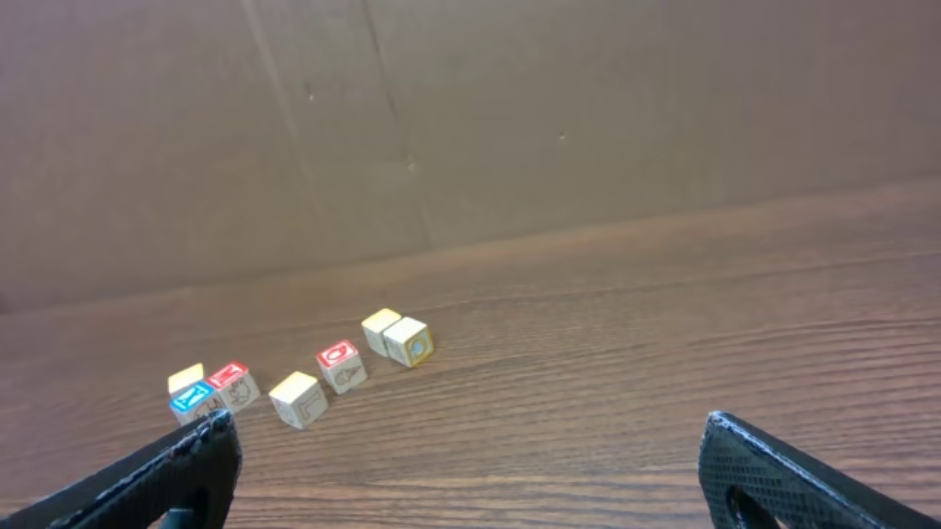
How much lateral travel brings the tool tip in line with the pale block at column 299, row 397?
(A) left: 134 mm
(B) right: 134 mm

A

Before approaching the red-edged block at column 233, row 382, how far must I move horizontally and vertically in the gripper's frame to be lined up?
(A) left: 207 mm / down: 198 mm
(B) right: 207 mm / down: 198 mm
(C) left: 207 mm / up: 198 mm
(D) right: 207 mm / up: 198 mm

A

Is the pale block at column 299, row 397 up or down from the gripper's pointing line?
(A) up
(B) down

B

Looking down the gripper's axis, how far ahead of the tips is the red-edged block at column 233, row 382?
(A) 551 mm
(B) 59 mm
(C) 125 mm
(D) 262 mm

D

